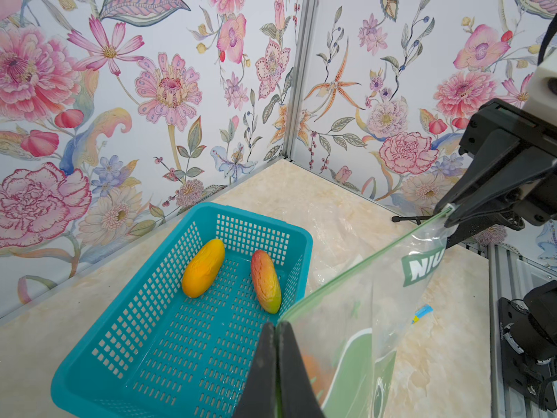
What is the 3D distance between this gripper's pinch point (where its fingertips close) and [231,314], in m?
0.384

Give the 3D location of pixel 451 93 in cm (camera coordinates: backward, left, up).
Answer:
(-60.7, -45.2, 28.3)

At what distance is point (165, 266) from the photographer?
0.417 m

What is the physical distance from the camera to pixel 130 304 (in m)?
0.349

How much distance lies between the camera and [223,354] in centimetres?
39.6

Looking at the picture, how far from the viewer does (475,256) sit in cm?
65.1

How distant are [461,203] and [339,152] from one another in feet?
2.277

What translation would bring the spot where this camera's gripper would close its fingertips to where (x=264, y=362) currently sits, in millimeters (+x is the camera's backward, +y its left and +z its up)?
(23, 4, 4)

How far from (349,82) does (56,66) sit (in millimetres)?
709

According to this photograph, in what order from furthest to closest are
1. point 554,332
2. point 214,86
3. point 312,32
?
1. point 312,32
2. point 214,86
3. point 554,332

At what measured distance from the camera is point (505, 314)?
1.680 feet

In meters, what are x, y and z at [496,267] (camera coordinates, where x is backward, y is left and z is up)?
(-0.631, -0.583, -0.145)

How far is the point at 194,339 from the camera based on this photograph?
1.330 ft

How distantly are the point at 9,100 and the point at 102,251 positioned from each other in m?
0.307

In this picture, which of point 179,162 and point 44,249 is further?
point 179,162

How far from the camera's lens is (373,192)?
85.6cm

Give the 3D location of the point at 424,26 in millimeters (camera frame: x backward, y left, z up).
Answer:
(-582, -368, 431)

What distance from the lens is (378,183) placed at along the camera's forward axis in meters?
0.827

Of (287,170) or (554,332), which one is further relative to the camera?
(287,170)

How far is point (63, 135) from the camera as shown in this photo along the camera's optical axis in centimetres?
37.0

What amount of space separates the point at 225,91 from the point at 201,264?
1.363ft

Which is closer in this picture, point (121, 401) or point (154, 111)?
point (121, 401)

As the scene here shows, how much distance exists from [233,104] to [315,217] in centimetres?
37.5

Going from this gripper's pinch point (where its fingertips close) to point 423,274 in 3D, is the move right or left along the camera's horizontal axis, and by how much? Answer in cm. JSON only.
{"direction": "right", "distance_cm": 11.5}

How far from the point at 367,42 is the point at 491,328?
2.407ft

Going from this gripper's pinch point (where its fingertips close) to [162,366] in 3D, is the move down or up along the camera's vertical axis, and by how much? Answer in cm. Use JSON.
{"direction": "down", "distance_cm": 18.2}

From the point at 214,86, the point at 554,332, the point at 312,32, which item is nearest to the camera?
the point at 554,332
